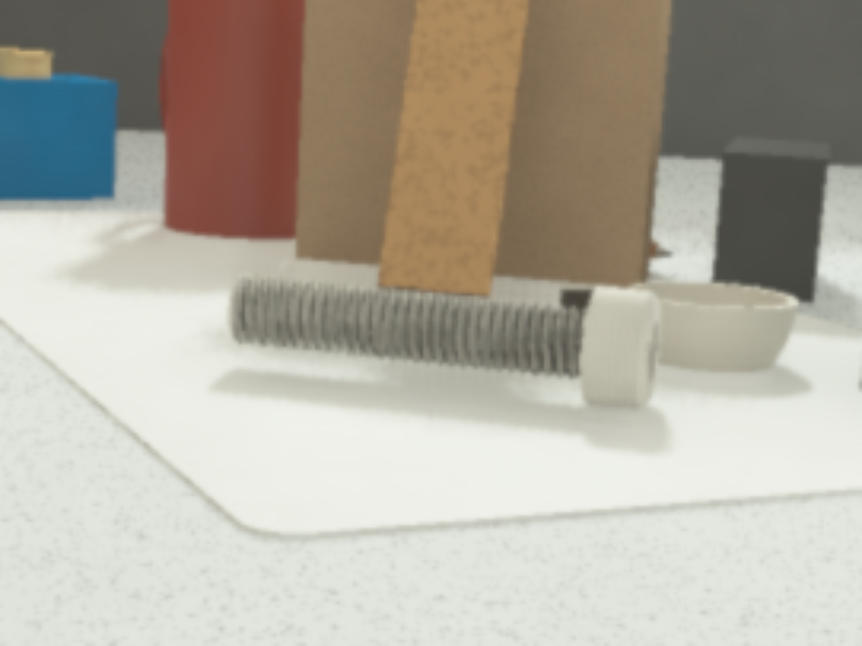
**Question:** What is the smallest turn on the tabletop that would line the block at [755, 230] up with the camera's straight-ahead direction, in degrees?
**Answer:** 12

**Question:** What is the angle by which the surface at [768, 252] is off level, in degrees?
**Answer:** 90

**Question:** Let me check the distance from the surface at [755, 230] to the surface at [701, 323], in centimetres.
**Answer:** 16.1

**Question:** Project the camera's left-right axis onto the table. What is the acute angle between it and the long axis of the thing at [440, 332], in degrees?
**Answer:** 15

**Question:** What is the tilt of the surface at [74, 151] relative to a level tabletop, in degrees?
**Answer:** 90

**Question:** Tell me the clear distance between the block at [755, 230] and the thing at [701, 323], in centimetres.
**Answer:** 10.9

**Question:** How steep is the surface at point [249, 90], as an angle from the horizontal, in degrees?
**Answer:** 90

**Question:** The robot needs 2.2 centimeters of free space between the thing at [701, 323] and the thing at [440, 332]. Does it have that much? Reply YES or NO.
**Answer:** YES

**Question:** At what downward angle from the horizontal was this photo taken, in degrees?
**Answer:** 10

